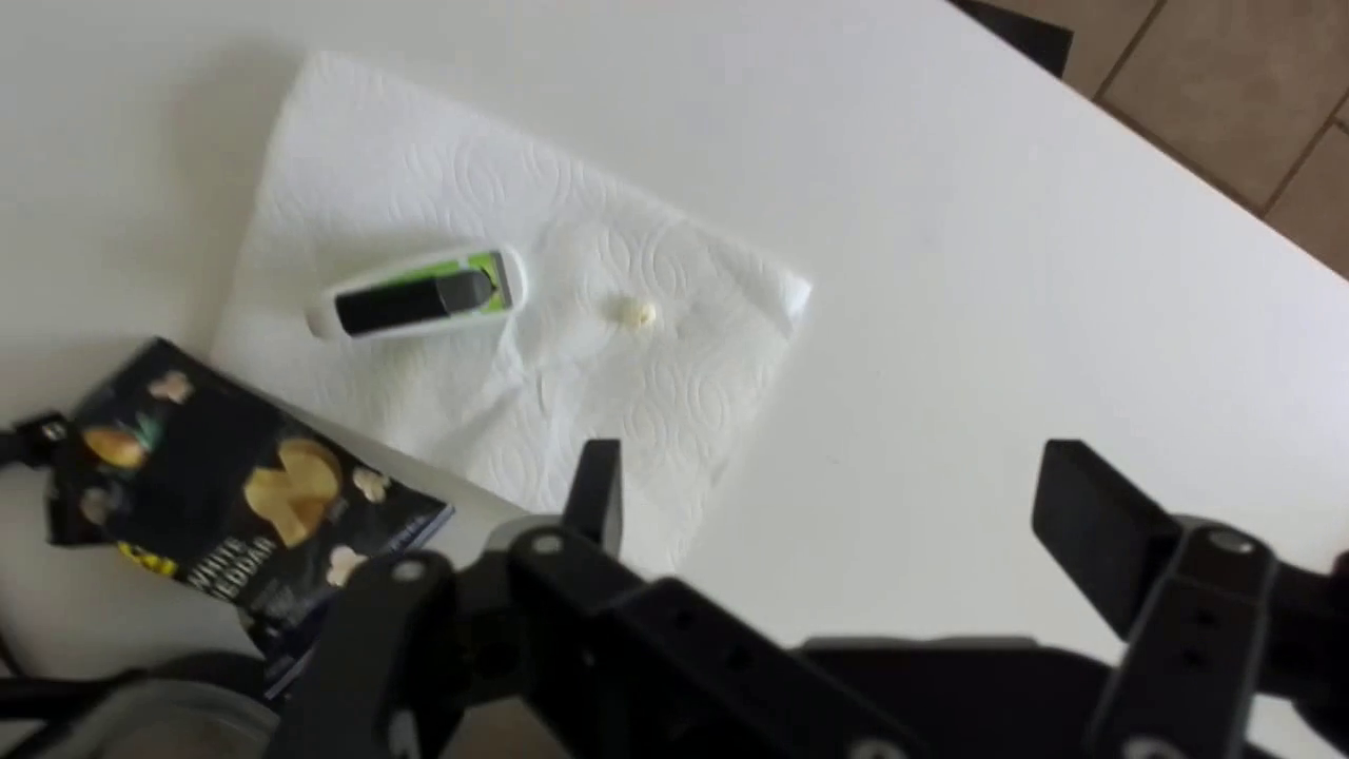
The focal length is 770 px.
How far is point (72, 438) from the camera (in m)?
0.376
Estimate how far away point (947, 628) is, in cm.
45.7
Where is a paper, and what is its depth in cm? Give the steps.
Pixel: (401, 175)
Endpoints: (257, 197), (746, 426)
Span in the image = sqrt((746 - 257)**2 + (426 - 197)**2) = 540 px
True span ~ 27.9 cm
Depth = focal length * true span / span in the image = 770 * 27.9 / 540 = 39.8 cm
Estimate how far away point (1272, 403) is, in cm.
43.8
